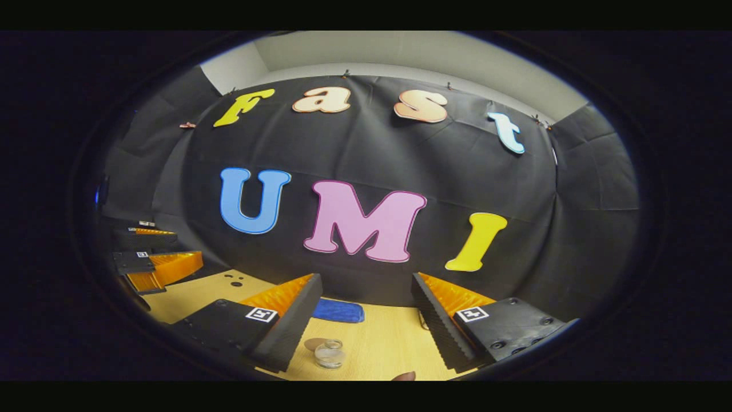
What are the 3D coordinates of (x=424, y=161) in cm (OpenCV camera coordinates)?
(18.7, -21.4, 51.1)

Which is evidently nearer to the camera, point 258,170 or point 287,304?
point 287,304

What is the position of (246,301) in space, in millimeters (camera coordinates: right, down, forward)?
(-78, 61, 77)

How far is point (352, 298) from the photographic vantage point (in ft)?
2.208

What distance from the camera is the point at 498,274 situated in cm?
62.3

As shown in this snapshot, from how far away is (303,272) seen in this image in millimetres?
638

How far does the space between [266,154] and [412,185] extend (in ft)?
1.767

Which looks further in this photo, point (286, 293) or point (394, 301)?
point (394, 301)

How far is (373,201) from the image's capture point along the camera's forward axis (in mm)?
545

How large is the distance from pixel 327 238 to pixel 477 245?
0.574m

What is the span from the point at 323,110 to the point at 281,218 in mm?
469

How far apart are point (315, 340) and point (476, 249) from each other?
0.710 meters

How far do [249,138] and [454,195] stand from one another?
0.858 metres

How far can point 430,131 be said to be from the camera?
481mm

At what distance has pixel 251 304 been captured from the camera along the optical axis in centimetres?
7.6

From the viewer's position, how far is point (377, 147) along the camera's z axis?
0.502 metres

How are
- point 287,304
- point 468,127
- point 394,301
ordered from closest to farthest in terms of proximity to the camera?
point 287,304, point 468,127, point 394,301

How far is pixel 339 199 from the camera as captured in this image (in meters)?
0.541

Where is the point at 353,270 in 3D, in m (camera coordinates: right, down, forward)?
(-0.050, 0.215, 0.618)

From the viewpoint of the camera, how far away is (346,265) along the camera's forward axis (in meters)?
0.609

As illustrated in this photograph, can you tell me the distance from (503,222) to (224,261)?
1.243 m

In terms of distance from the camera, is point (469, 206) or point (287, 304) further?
point (469, 206)

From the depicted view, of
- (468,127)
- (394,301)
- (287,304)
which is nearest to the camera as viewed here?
(287,304)
